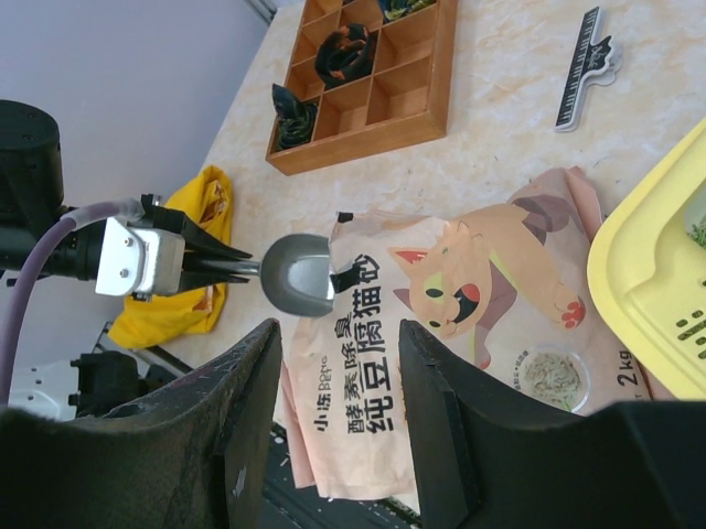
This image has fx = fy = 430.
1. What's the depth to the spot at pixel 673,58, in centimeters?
Close to 39.9 cm.
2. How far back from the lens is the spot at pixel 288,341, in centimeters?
It's 53.3 cm away.
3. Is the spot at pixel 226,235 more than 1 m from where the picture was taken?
nope
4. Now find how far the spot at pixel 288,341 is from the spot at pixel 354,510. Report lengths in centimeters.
Around 20.4 cm, point to point.
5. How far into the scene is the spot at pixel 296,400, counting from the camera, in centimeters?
Around 39.2 cm.
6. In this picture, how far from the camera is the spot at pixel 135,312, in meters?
Approximately 0.681 m.
